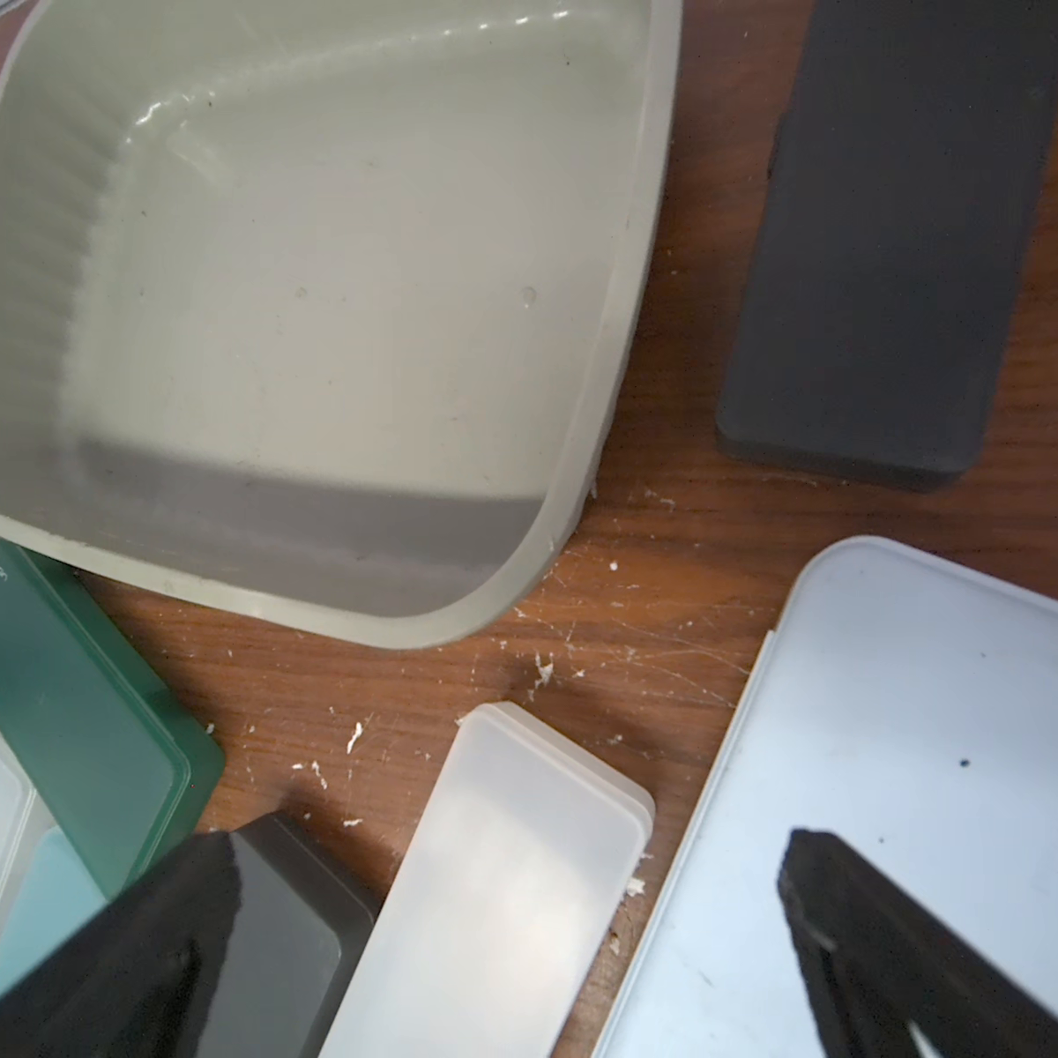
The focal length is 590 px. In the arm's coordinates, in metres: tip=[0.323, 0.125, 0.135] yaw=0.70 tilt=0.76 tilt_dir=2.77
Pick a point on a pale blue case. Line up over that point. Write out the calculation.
Pale blue case: at (939, 778)
Spot straight below the gripper: (625, 755)
Offset right in the picture ~ 0.082 m
Offset up in the picture ~ 0.004 m
Picture right, in the arm's axes = (cos(yaw), sin(yaw)) = (cos(0.70), sin(0.70)) = (0.765, 0.644)
Picture up, in the arm's axes = (-sin(yaw), cos(yaw)) = (-0.644, 0.765)
Move = offset right * picture right + offset up * picture up = 0.082 * (0.765, 0.644) + 0.004 * (-0.644, 0.765) = (0.060, 0.056) m
Target = tip + move = (0.323, 0.125) + (0.060, 0.056) = (0.383, 0.181) m
Length of the move = sqrt(0.060**2 + 0.056**2) = 0.082 m
Already lined up (within 0.02 m)? 0.082 >= 0.02, so no
